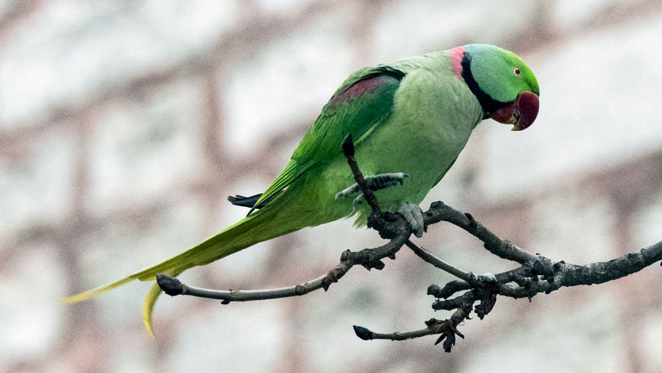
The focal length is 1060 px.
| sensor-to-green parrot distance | 88.6 centimetres |
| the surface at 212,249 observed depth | 86.7 centimetres |
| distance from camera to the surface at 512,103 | 91.0 centimetres |
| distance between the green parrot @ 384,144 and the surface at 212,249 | 16.8 centimetres |
